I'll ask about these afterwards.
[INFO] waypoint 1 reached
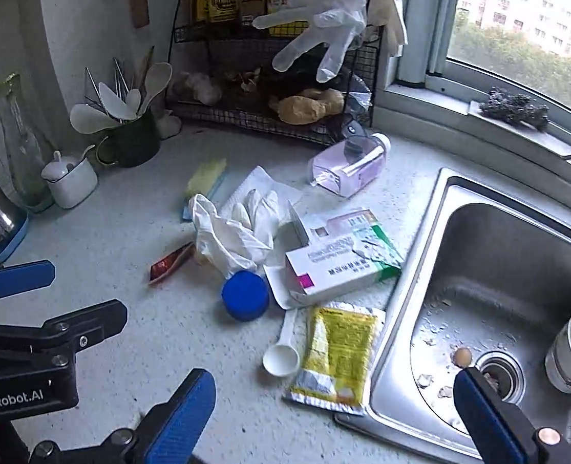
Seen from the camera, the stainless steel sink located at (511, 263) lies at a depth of 0.422 meters.
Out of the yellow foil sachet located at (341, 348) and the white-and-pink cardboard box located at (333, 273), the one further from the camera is the white-and-pink cardboard box.
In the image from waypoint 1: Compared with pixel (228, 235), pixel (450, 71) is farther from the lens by 0.165 meters.
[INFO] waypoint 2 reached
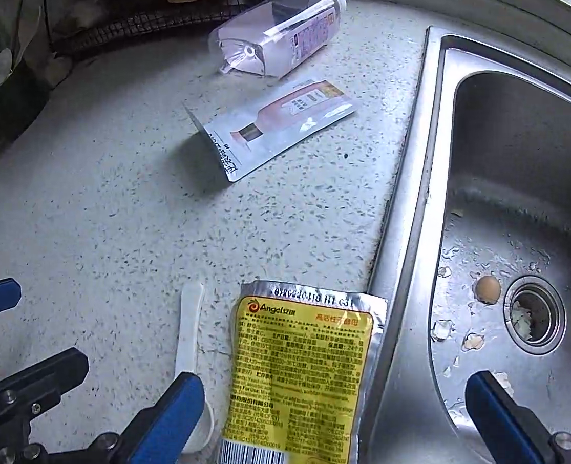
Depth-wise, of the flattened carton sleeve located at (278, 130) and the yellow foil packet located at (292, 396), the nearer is the yellow foil packet.
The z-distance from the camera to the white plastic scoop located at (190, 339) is 0.142 meters.
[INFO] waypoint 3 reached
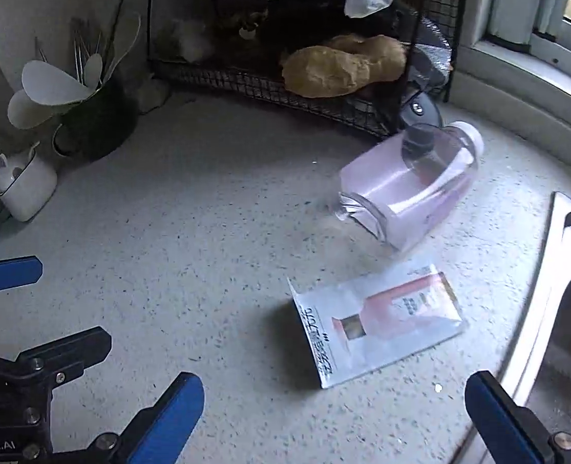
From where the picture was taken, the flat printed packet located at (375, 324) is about 0.179 meters away.
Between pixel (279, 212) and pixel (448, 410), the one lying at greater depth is pixel (279, 212).
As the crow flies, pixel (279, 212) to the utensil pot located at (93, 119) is 0.275 meters.
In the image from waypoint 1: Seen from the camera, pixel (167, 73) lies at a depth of 0.481 meters.
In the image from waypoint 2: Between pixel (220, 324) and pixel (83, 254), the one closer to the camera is pixel (220, 324).
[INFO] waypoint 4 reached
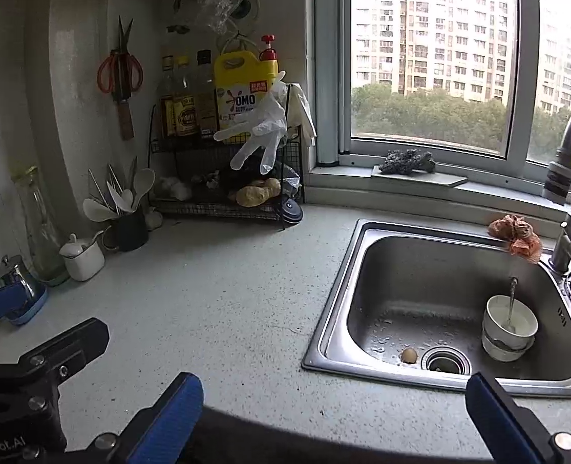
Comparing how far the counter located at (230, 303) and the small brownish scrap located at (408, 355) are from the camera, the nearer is the counter.
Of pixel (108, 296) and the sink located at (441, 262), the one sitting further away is the sink located at (441, 262).
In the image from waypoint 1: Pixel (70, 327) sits 0.106 meters from the camera.
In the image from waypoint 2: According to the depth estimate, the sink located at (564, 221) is 0.323 meters from the camera.
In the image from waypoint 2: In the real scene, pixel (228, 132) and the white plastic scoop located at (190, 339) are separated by 0.134 meters, point to point.
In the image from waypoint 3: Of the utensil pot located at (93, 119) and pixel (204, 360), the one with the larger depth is the utensil pot located at (93, 119).
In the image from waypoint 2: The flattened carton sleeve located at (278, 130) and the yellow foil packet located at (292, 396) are 0.155 meters apart.
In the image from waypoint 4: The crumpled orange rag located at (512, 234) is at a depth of 0.540 meters.
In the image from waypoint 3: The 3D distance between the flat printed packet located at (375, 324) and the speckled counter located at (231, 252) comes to 0.114 meters.
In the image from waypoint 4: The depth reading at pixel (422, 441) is 0.238 meters.
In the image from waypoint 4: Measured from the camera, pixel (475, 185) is 0.648 meters away.
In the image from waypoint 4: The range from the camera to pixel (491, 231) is 0.577 meters.
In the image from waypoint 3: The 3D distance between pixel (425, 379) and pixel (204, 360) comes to 0.137 meters.
